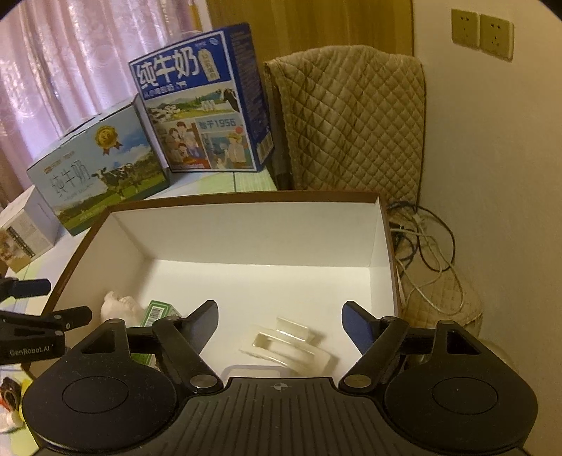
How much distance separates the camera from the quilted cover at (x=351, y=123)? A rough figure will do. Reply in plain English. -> The depth of the quilted cover at (x=351, y=123) is 56 centimeters.
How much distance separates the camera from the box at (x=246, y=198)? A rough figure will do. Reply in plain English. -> The depth of the box at (x=246, y=198) is 26 centimeters.
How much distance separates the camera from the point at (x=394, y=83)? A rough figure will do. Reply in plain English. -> The depth of the point at (x=394, y=83) is 51 centimeters.
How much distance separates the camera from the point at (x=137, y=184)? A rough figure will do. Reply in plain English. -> The depth of the point at (x=137, y=184) is 48 centimeters.
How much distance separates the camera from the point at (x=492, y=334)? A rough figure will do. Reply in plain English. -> The depth of the point at (x=492, y=334) is 53 centimeters.
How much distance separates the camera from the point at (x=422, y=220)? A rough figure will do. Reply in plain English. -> The depth of the point at (x=422, y=220) is 75 centimeters.
